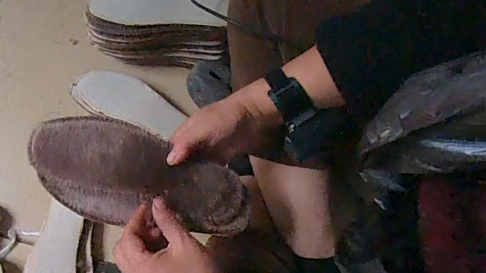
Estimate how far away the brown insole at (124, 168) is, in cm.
40.4
